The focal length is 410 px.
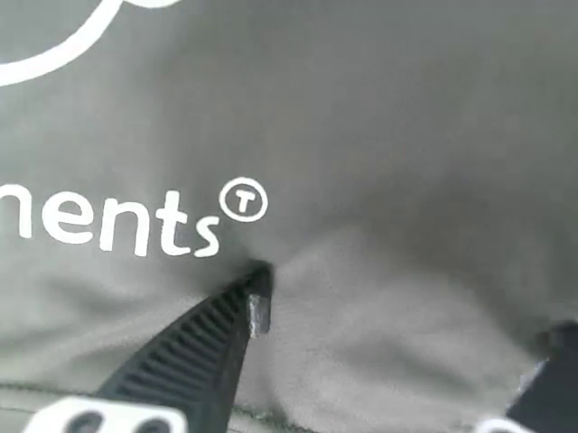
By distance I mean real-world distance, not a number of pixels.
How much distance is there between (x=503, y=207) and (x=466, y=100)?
0.124ft

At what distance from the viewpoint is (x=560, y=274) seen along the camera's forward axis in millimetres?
140

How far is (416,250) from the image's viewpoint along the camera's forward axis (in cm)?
13.7

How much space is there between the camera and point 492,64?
116mm

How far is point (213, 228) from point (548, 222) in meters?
0.110

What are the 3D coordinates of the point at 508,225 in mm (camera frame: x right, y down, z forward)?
(70, 3, 135)

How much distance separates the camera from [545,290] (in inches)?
5.59

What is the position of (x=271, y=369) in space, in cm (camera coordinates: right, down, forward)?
(-1.0, 5.7, 15.4)

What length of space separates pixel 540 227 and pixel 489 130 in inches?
1.52

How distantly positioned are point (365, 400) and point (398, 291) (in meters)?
0.052

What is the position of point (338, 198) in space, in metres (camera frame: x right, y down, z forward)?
(0.013, -0.006, 0.134)

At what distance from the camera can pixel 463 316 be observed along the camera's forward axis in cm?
14.0

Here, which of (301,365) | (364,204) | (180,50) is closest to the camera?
(180,50)

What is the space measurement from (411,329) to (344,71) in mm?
88

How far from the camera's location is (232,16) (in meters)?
0.114

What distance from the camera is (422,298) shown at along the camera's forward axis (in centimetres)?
13.9

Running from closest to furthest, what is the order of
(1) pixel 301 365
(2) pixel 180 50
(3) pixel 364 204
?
(2) pixel 180 50
(3) pixel 364 204
(1) pixel 301 365

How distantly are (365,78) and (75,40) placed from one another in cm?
8.2

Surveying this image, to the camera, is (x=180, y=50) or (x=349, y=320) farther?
(x=349, y=320)

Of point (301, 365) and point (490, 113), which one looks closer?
point (490, 113)

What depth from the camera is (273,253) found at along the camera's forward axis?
136 millimetres

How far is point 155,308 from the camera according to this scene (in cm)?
14.1

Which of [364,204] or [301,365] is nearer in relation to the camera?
[364,204]
